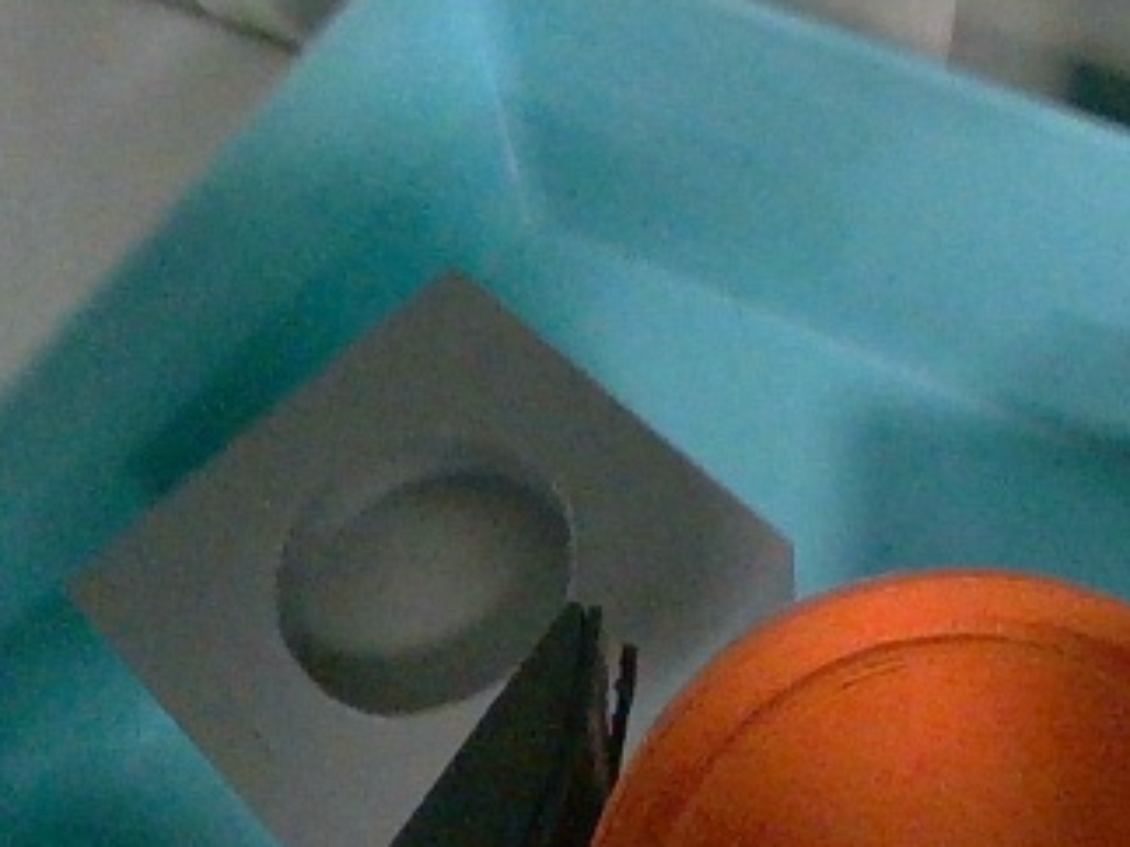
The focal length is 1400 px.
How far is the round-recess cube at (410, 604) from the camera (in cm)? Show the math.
Real span ≈ 8.6 cm
Edge pixels: (218, 768), (631, 416)
Span in the image = √((631 − 218)² + (768 − 416)²) = 543 px
Distance from the camera = focal length × real span / span in the image = 1400 × 8.6 / 543 = 22.2 cm
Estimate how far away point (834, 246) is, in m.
0.31
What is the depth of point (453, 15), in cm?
29.9
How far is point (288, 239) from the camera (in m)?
0.28
